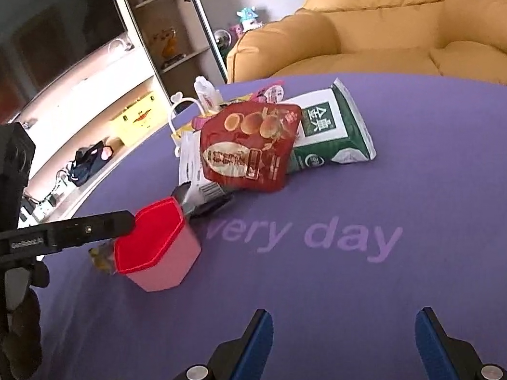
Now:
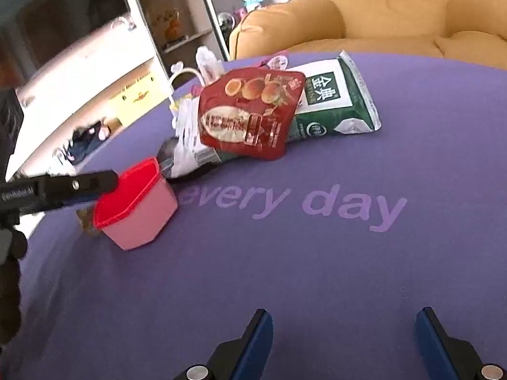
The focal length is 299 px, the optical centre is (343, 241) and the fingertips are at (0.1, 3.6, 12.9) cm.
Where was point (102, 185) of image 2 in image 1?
[117, 227]
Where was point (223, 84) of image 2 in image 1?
[223, 118]
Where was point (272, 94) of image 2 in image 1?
[269, 128]
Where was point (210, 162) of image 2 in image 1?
[215, 196]
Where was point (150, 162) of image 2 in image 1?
[167, 203]
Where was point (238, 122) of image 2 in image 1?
[239, 157]
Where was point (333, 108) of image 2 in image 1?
[329, 139]
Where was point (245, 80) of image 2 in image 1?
[243, 114]
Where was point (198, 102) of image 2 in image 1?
[199, 137]
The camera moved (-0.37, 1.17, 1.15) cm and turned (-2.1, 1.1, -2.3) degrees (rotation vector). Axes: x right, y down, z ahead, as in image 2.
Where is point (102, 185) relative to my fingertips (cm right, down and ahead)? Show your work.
In image 1: (117, 227)
Lens distortion: too large to triangulate
Depth ≈ 16.8 cm
Right of the camera ≈ -18.3 cm
Down from the camera ≈ -4.2 cm
Offset = (right, down, depth) − fingertips = (-18.3, -4.2, 16.8) − (0.1, 3.6, 12.9) = (-18.4, -7.8, 3.9) cm
Would the fingertips close on that exact spot? no
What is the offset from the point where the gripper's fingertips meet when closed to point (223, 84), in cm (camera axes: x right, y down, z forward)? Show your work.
In image 1: (223, 118)
Lens distortion: too large to triangulate
Depth ≈ 19.5 cm
Right of the camera ≈ -9.3 cm
Down from the camera ≈ -12.2 cm
Offset = (right, down, depth) − fingertips = (-9.3, -12.2, 19.5) − (0.1, 3.6, 12.9) = (-9.4, -15.8, 6.6) cm
Would the fingertips close on that exact spot? no
